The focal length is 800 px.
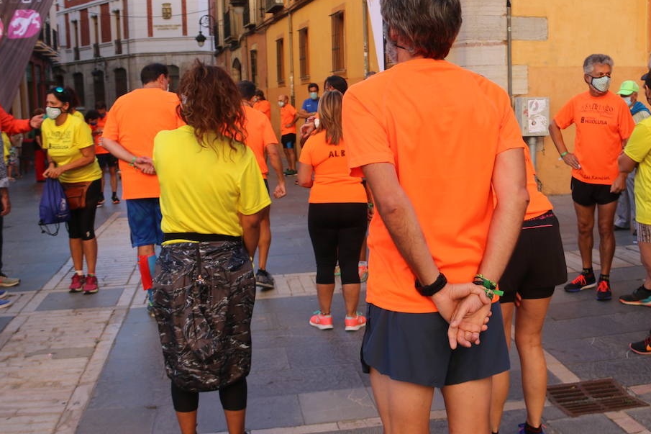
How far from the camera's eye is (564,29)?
12509mm

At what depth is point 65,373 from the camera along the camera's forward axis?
513 centimetres

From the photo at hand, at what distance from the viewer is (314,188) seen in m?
5.68

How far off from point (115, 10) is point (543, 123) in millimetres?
42668

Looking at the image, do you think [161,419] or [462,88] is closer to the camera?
[462,88]

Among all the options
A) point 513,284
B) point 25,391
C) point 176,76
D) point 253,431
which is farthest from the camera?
point 176,76

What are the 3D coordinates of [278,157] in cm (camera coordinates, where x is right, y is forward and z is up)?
(-40, 697, 51)

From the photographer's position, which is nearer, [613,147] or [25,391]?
[25,391]

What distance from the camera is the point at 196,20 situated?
48.4 m

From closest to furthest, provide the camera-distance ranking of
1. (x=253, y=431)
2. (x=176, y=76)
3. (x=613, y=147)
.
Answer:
(x=253, y=431), (x=613, y=147), (x=176, y=76)

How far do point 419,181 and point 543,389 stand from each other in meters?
1.75

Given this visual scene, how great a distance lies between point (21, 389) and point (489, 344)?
11.3ft

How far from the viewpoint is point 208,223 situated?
357 centimetres

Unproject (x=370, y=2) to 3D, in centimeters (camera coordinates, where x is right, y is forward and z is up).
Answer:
(35, 621, 165)

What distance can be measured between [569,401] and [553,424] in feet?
1.12

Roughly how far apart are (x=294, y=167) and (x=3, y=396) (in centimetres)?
1492

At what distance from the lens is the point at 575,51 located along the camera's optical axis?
12625 millimetres

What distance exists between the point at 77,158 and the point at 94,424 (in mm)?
3433

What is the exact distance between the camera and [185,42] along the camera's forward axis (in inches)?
1898

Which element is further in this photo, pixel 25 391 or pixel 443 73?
pixel 25 391

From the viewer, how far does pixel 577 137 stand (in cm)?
660

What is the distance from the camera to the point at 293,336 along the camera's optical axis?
18.8ft

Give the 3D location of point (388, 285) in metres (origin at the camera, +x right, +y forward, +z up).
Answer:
(0.18, 2.32, -0.20)
